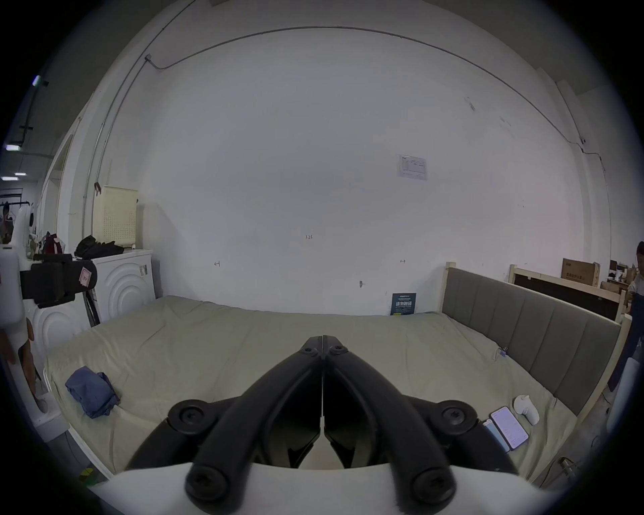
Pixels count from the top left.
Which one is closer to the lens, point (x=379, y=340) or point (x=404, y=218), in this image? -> point (x=379, y=340)
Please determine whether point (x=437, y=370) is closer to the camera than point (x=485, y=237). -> Yes
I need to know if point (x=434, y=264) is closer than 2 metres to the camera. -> Yes
